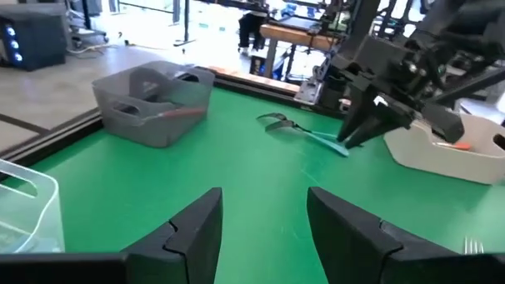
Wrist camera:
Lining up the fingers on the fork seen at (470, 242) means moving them 289 millimeters right and 175 millimeters down.
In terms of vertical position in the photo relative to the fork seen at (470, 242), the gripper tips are further up.
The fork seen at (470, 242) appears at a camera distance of 349 millimeters.
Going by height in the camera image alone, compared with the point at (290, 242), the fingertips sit higher.
